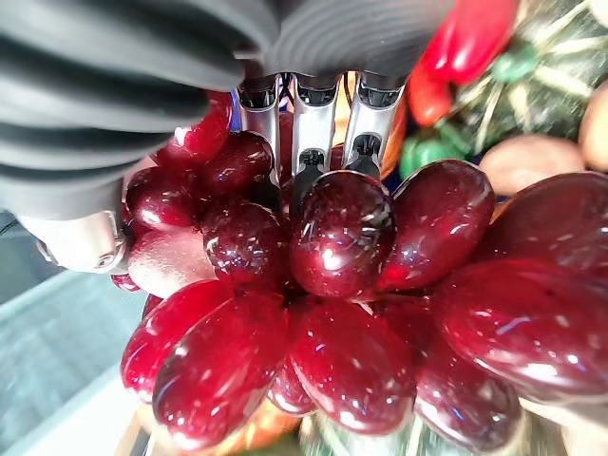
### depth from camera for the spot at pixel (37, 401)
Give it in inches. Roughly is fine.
~28 inches

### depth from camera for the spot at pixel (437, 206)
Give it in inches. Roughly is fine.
~3 inches

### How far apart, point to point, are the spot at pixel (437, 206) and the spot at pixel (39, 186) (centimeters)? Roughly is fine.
~9 centimeters

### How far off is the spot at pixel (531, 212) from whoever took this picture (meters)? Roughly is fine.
~0.07 meters

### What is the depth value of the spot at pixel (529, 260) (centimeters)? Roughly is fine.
~6 centimeters

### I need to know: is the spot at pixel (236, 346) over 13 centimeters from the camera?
no

